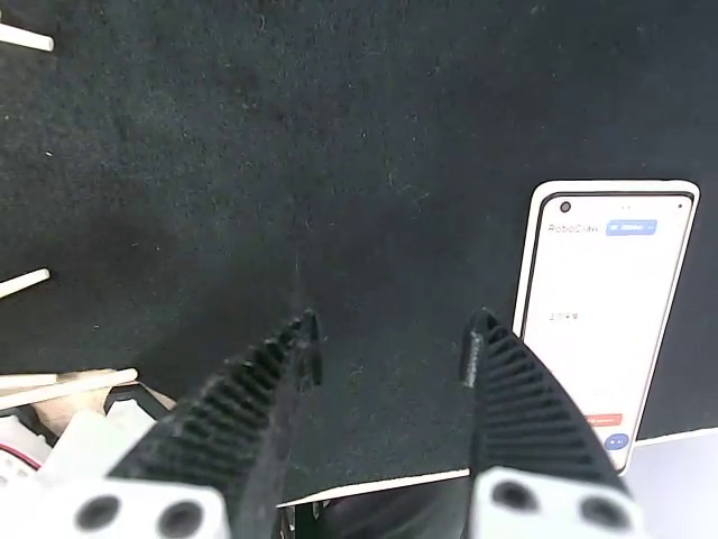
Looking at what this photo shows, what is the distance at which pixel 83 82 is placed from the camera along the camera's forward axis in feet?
0.651

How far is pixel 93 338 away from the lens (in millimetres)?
238

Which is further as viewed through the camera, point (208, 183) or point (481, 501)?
point (208, 183)

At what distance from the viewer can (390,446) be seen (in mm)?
283

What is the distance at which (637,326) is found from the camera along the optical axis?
0.889 ft

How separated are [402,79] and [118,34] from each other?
11.1 centimetres

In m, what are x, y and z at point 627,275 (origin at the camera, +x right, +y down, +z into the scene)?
(0.139, 0.006, 0.259)

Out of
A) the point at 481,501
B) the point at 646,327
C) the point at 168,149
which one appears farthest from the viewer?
the point at 646,327

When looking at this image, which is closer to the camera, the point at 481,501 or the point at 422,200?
the point at 481,501

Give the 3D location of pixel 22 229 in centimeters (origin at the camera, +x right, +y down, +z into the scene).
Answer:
(-13.9, -1.4, 21.6)

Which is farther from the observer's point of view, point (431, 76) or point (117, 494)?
point (431, 76)

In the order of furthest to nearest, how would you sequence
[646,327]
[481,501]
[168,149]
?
[646,327] → [168,149] → [481,501]

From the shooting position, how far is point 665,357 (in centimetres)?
28.2

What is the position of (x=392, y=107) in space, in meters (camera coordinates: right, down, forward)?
(0.017, -0.066, 0.216)

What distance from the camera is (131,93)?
0.662ft

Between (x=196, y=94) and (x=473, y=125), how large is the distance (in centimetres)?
11.7

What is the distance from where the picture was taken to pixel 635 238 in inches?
9.91

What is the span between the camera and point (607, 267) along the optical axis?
10.08 inches

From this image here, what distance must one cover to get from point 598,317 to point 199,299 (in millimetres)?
202

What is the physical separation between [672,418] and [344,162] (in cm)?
24.6

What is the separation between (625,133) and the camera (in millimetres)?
232

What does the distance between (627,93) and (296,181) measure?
0.496 feet

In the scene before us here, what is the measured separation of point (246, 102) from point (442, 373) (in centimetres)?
16.5
